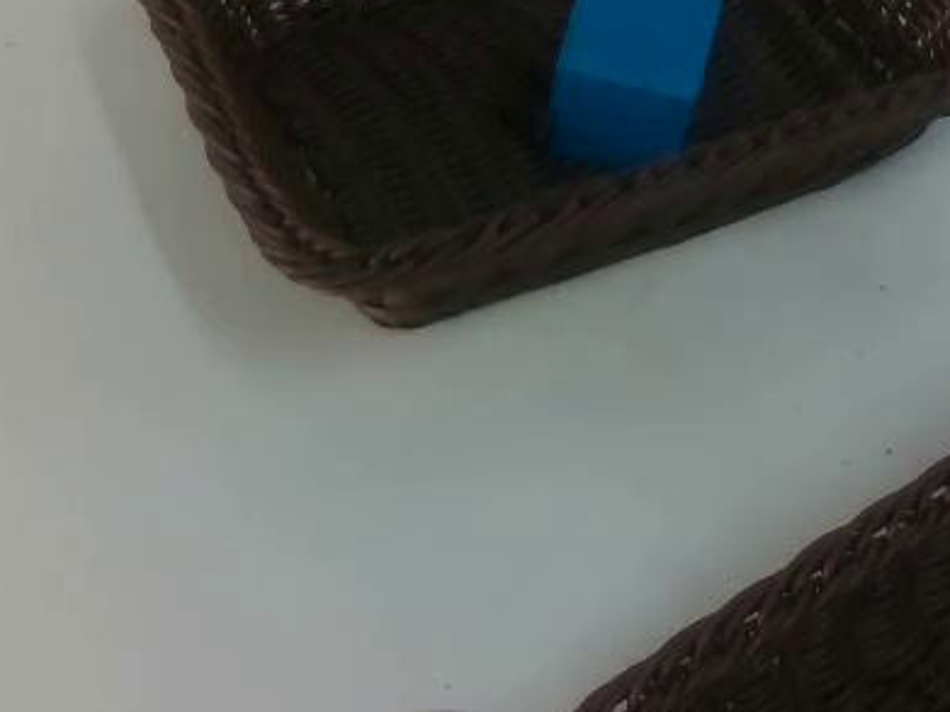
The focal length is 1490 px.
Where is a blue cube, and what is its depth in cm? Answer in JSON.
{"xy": [642, 27], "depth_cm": 51.2}
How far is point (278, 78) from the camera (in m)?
0.564
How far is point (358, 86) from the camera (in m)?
0.565
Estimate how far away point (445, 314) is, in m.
0.521
